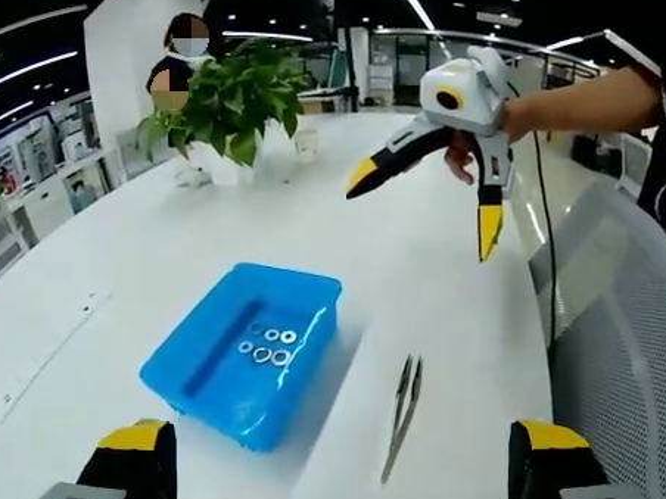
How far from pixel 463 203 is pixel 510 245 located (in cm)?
15.3

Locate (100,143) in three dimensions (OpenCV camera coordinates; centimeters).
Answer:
(-232.7, -115.5, 237.6)

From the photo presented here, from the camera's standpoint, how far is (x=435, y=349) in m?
0.28

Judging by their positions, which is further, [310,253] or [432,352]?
[310,253]

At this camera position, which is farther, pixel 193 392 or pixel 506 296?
pixel 506 296

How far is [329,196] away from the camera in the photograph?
23.59 inches

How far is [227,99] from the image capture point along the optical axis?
0.52 m

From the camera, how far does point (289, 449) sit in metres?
0.20

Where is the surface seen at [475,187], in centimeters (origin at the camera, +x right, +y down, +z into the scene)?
(30.8, -14.3, 62.5)

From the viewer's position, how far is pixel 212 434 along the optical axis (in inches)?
8.24

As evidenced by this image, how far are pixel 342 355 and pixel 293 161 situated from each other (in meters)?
0.67

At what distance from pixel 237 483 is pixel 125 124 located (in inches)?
129.17

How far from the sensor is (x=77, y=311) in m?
0.35

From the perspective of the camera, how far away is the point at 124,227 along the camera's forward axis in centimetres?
59.2

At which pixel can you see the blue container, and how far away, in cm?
(245,351), 28.2 cm

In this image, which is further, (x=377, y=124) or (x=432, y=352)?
(x=377, y=124)

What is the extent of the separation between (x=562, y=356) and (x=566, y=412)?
0.273 feet

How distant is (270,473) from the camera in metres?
0.18
